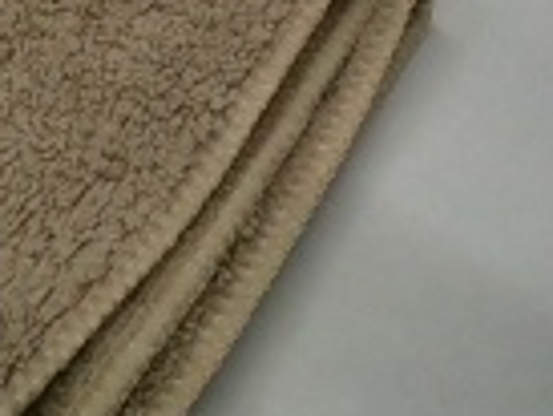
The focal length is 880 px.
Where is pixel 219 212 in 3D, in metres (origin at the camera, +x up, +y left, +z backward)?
(0.000, 0.009, -0.144)

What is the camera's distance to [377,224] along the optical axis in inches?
6.00

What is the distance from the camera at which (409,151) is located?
0.158 metres

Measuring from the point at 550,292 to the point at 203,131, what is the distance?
2.45 inches

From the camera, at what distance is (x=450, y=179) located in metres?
0.154

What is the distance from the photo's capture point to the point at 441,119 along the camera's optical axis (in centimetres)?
15.9

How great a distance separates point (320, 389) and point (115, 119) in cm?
5.8

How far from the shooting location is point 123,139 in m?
0.152

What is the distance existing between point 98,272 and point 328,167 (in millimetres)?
42

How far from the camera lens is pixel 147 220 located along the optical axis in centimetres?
14.3

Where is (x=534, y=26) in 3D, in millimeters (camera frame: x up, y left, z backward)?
(35, -50, -165)

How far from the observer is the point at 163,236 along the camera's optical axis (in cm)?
14.1

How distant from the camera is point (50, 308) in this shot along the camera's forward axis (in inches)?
5.47

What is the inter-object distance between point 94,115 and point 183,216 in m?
0.028

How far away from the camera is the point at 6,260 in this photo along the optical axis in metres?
0.146

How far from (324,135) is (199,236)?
0.028 m

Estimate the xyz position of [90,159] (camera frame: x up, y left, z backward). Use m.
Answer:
(0.009, 0.031, -0.151)
